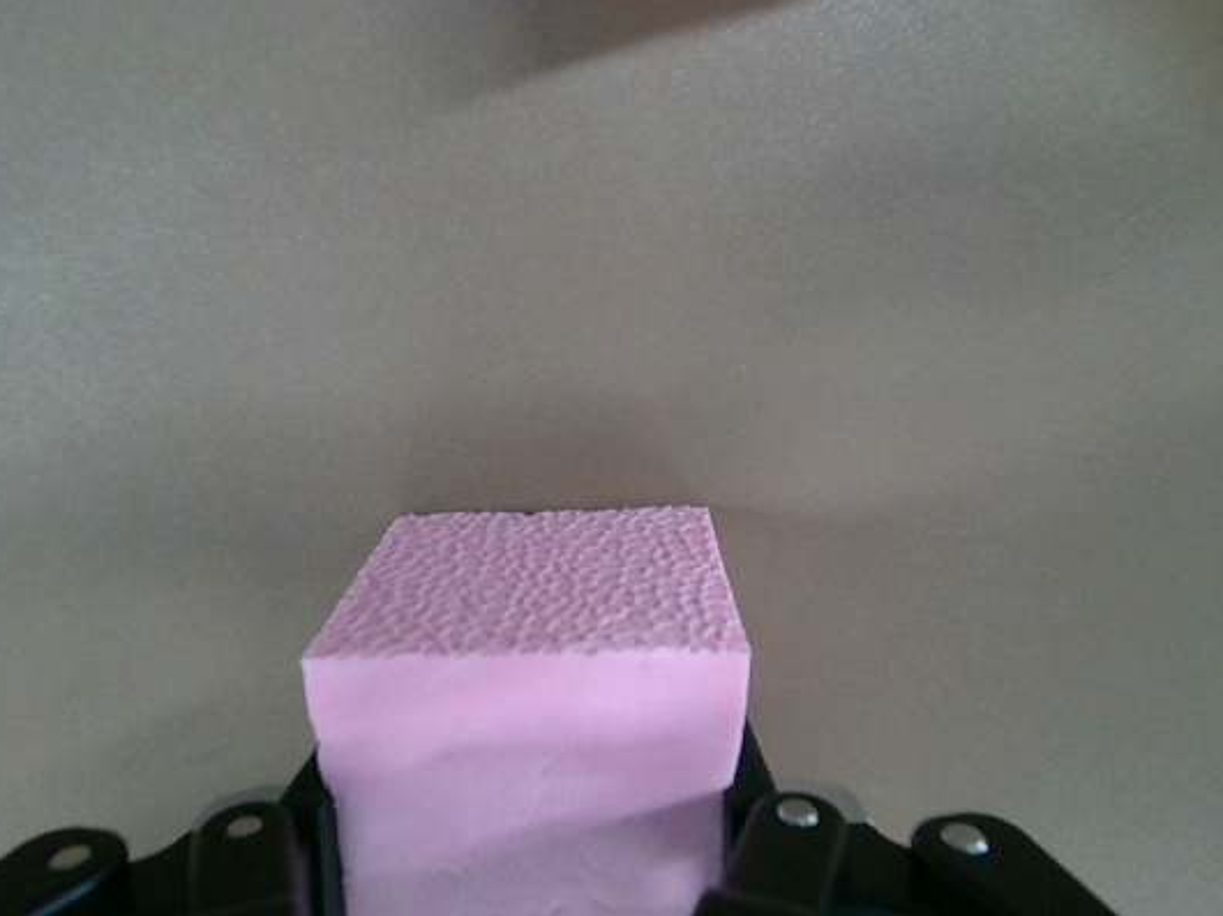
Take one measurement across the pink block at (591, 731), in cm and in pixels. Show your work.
True size: about 5.7 cm
Edges: (314, 731), (741, 731)
Size in the image = 741 - 314 = 427 px
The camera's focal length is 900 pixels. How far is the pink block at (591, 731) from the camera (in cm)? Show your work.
Distance = focal length * true size / size in the image = 900 * 5.7 / 427 = 12.0 cm
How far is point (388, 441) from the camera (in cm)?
17.3
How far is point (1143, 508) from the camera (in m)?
0.173
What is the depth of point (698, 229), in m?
0.164
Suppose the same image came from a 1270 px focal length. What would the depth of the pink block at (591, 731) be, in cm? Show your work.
Distance = focal length * true size / size in the image = 1270 * 5.7 / 427 = 17.0 cm
